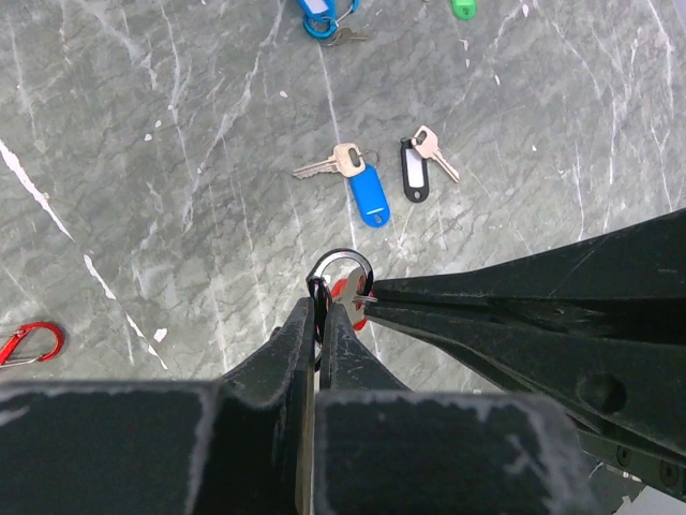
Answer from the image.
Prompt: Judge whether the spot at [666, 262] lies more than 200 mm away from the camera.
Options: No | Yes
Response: No

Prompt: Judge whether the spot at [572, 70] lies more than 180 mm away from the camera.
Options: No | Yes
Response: Yes

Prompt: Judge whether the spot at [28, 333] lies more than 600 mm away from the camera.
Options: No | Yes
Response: No

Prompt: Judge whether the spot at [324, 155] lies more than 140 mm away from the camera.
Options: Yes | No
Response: Yes

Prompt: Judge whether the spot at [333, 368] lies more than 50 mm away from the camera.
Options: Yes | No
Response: Yes

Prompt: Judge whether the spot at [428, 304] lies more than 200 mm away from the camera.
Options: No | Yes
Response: No

